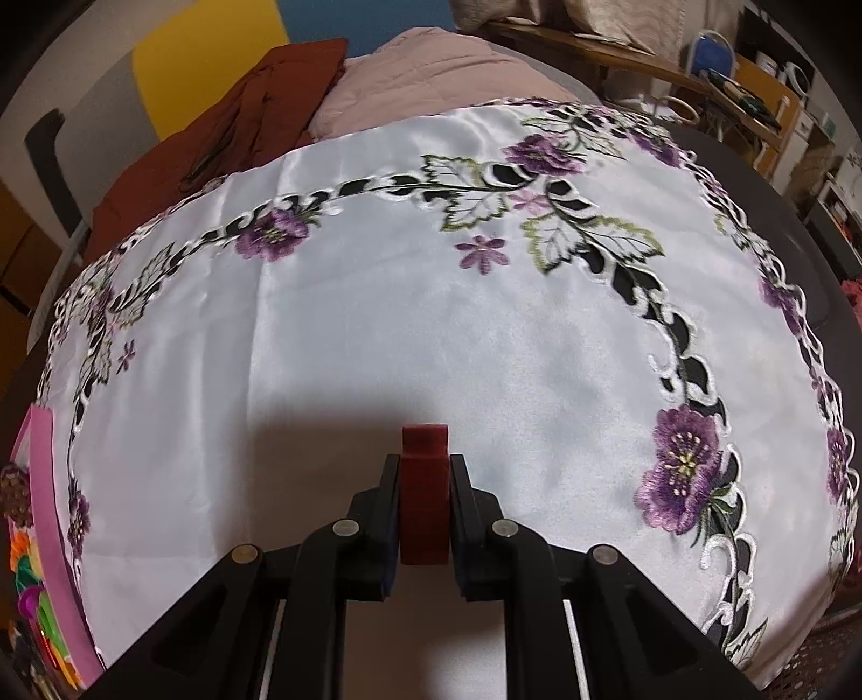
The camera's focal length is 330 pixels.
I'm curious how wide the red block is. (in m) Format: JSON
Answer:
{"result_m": 0.015}
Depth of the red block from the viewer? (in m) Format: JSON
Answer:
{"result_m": 0.097}
